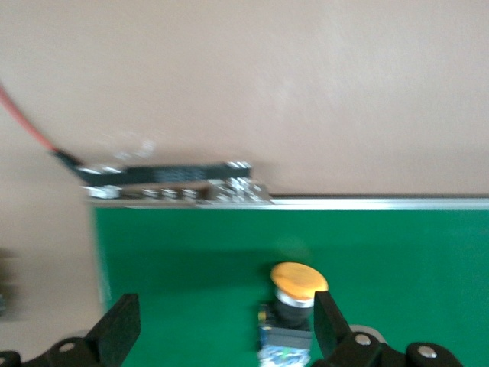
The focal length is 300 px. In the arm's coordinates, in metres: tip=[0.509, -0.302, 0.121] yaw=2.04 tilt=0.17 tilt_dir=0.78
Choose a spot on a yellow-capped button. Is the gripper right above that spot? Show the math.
Yellow-capped button: pixel (294, 306)
Going straight down, the gripper lands at: (228, 250)
Offset right in the picture ≈ 0.047 m
Offset up in the picture ≈ -0.042 m
Picture right, in the arm's axes = (cos(yaw), sin(yaw)) = (cos(2.04), sin(2.04)) = (-0.452, 0.892)
Picture up, in the arm's axes = (-sin(yaw), cos(yaw)) = (-0.892, -0.452)
Move = offset right × picture right + offset up × picture up = 0.047 × (-0.452, 0.892) + (-0.042) × (-0.892, -0.452) = (0.016, 0.061) m
New position = tip + move = (0.509, -0.302) + (0.016, 0.061) = (0.525, -0.241) m
Distance to move = √(0.016² + 0.061²) = 0.063 m
Lined up (within 0.02 m)? 0.063 ≥ 0.02, so no
